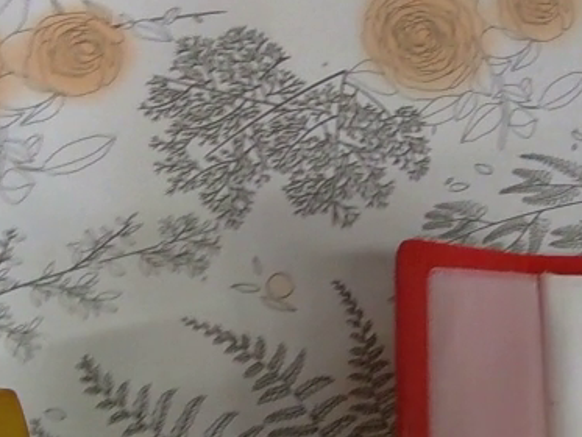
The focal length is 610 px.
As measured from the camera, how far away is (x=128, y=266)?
0.562 ft

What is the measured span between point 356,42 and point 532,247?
3.28 inches

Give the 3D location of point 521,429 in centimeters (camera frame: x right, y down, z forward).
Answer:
(6.6, 6.1, 17.4)

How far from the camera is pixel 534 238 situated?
7.24 inches

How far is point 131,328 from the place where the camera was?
169 millimetres

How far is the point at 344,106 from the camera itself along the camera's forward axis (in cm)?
18.4

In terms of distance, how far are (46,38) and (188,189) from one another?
2.41 inches

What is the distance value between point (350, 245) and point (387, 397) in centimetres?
4.4

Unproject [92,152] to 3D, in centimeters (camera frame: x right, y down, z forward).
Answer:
(-5.6, -1.9, 17.5)

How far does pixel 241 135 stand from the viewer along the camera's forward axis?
7.06 inches

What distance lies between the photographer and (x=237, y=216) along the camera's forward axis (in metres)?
0.18

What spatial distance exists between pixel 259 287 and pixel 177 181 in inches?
1.52

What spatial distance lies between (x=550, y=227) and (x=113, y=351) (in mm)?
134

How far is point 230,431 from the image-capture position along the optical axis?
168mm

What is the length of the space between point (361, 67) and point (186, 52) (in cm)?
5.3

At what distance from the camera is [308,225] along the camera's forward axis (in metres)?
0.18

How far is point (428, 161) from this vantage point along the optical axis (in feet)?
0.60

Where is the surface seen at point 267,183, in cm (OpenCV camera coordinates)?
(-0.7, -1.0, 17.8)
